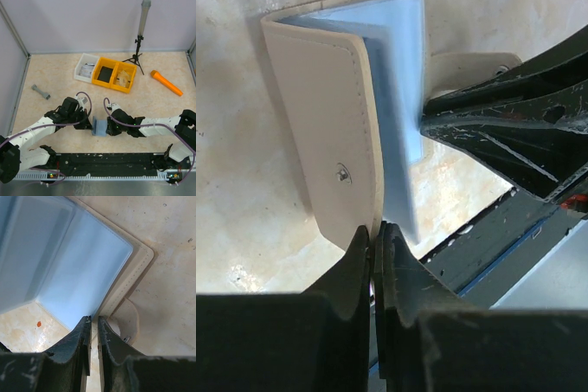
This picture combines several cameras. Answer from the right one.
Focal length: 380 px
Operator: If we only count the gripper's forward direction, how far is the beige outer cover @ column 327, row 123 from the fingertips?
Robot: around 28 mm
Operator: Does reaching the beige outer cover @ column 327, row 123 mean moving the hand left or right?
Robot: left
